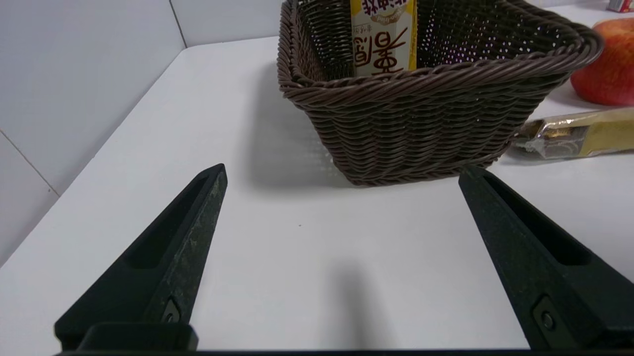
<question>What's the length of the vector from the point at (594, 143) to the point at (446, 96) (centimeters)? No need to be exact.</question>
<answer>~17 cm</answer>
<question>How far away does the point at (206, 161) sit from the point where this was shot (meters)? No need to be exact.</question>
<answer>Roughly 0.33 m from the viewpoint.</answer>
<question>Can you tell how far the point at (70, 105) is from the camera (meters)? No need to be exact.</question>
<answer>Maybe 0.34 m.</answer>
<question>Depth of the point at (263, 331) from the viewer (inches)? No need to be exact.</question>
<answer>Close to 8 in.</answer>
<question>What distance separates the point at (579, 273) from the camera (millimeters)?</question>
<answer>Estimated at 70 mm.</answer>
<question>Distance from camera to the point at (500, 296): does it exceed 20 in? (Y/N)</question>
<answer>N.</answer>
